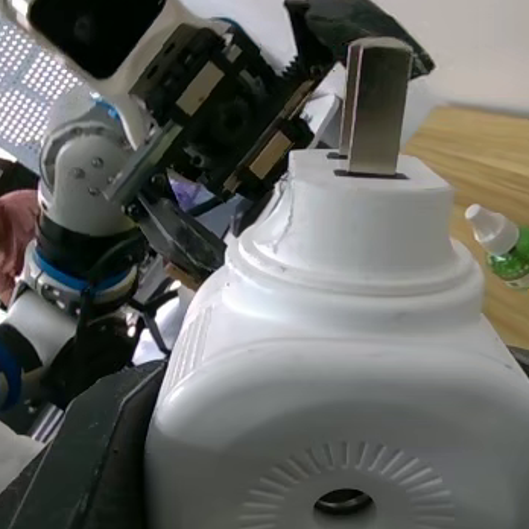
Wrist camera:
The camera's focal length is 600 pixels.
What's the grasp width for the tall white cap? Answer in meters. 0.026
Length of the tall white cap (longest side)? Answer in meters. 0.043
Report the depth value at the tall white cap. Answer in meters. 0.426
